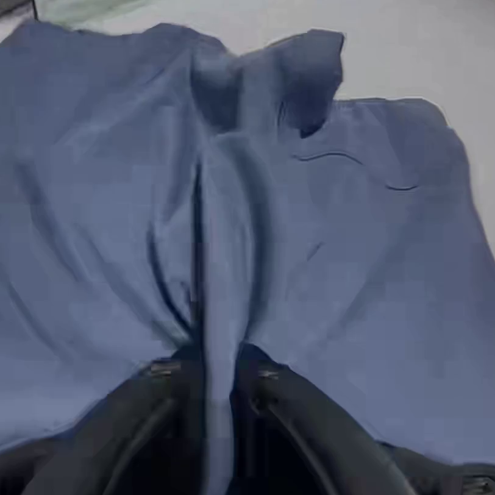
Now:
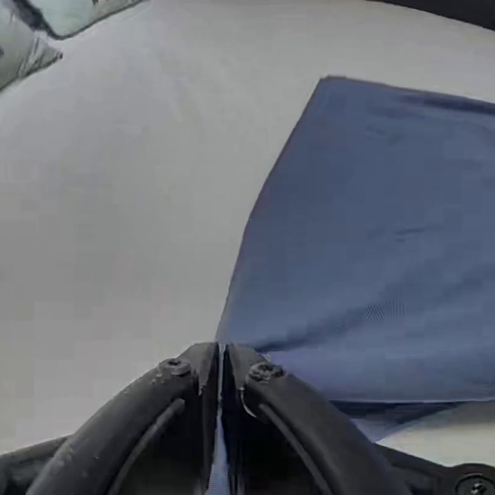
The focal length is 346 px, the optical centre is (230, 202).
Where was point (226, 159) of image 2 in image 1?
[485, 103]
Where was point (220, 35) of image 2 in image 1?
[429, 1]
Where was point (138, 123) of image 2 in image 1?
[398, 46]
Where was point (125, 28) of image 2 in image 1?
out of view
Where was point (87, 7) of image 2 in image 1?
out of view
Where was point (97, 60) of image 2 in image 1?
out of view
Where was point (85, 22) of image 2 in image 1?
out of view
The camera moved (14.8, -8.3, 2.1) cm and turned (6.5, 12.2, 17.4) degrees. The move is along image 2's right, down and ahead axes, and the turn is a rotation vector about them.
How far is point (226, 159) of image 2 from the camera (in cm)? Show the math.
Match in image 1: (485, 103)
Lens distortion: too large to triangulate
Depth by eye ~ 29.1 cm
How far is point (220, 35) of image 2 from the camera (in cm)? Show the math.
Match in image 1: (429, 1)
Lens distortion: too large to triangulate
Depth by eye ~ 56.9 cm
